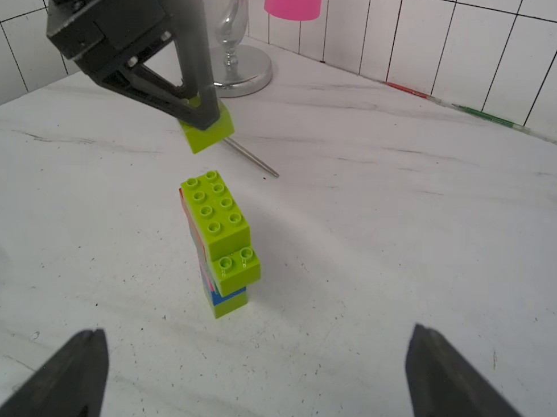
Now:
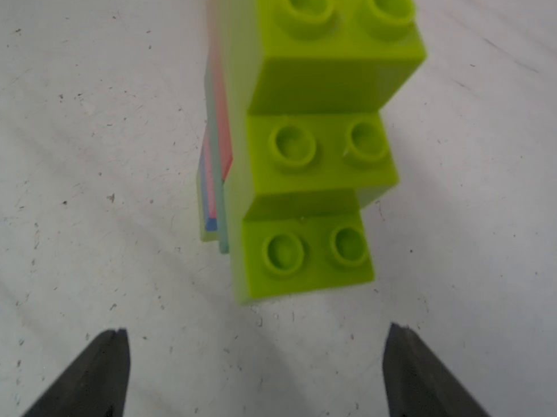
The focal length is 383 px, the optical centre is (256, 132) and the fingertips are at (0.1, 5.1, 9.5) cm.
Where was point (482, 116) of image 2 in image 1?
[348, 198]
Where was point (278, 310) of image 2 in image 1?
[265, 336]
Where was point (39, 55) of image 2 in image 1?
[107, 266]
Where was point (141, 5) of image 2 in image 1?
[150, 220]
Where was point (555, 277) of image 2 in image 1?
[411, 262]
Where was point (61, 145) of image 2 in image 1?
[131, 303]
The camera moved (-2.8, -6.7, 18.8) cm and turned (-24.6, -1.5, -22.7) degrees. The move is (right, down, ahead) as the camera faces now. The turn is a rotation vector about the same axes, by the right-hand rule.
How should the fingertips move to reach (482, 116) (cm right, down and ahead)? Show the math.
In image 1: (348, 198)
Lens distortion: small
Corrected for the turn = (348, 198) rotated by (24.6, 1.5, 22.7) degrees = (358, 68)
Shift in x = 358 - 482 = -124 px
Pixels from centre = 358 - 256 = 102 px
Depth = (focal length * move right - pixels from centre * move ahead) / shift = (383 * (-2.8) - 102 * 18.8) / (-124) = (-1072.4 - 1917.6) / (-124) = -2990 / (-124) = 24.1 cm
Right of the camera = (x - centre x) * depth / focal length = (482 - 256) * 24.1 / 383 = 14.2 cm
Down from the camera = (y - centre y) * depth / focal length = (116 - 132) * 24.1 / 383 = -1.0 cm
Offset = (right, down, depth) - fingertips = (14.2, -1.0, 24.1) - (0.1, 5.1, 9.5) = (14.1, -6.1, 14.6) cm
Between the fingers? no
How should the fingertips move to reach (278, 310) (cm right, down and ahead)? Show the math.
In image 1: (265, 336)
Lens distortion: small
Corrected for the turn = (265, 336) rotated by (24.6, 1.5, 22.7) degrees = (233, 150)
Shift in y = 150 - 310 = -160 px
Pixels from centre = 150 - 132 = 18 px
Depth = (focal length * move down - pixels from centre * move ahead) / shift = (383 * (-6.7) - 18 * 18.8) / (-160) = (-2566.1 - 338.4) / (-160) = -2904.5 / (-160) = 18.2 cm
Right of the camera ≈ 1.1 cm
Down from the camera ≈ 7.9 cm
Offset = (right, down, depth) - fingertips = (1.1, 7.9, 18.2) - (0.1, 5.1, 9.5) = (1.0, 2.8, 8.7) cm
Between the fingers? no
